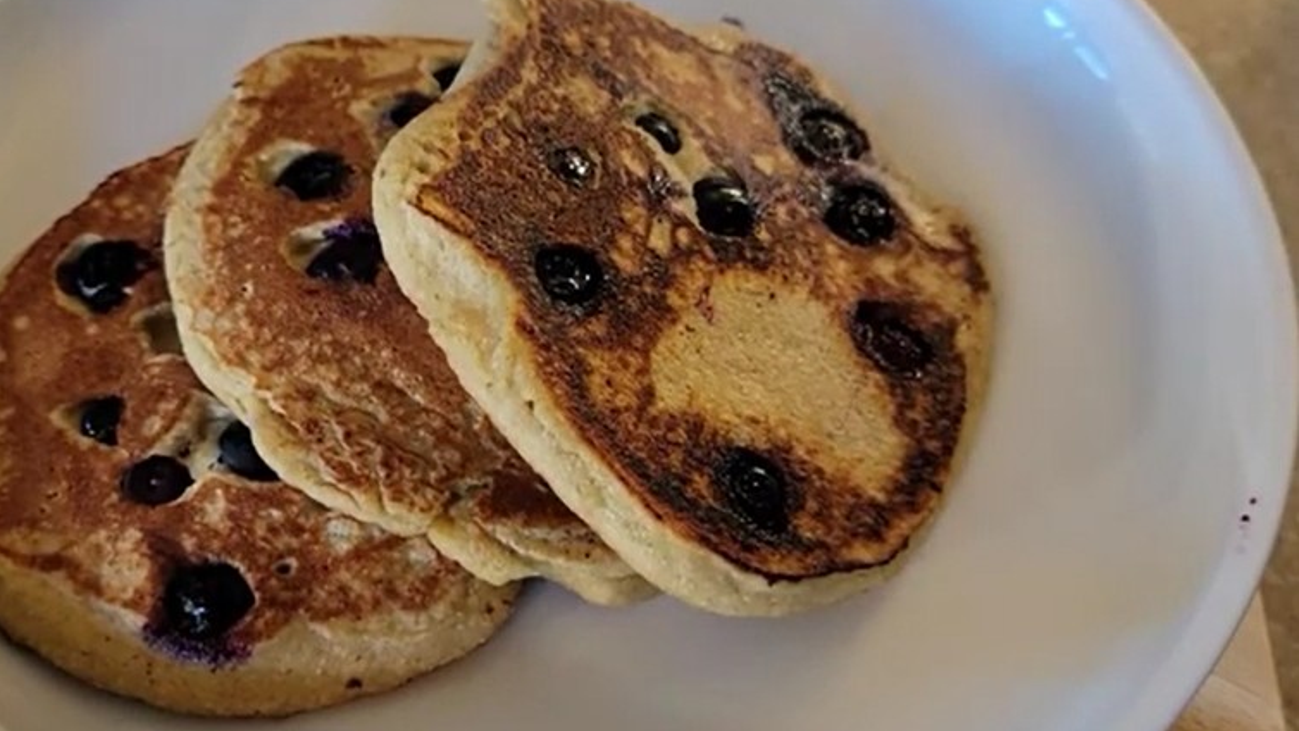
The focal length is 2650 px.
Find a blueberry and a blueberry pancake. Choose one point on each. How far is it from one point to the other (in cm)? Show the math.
Blueberry: at (204, 600), depth ≈ 38.5 cm
Blueberry pancake: at (689, 299), depth ≈ 39.7 cm
Offset across the image ≈ 8.4 cm
Depth offset = 39.7 - 38.5 = 1.2 cm
Distance = sqrt(offset across the image^2 + depth offset^2) = sqrt(8.4^2 + 1.2^2) = 8.5 cm
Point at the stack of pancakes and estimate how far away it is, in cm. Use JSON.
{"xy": [460, 362], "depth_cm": 37.9}
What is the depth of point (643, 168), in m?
0.407
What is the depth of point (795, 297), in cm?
40.7
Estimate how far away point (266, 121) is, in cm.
42.2
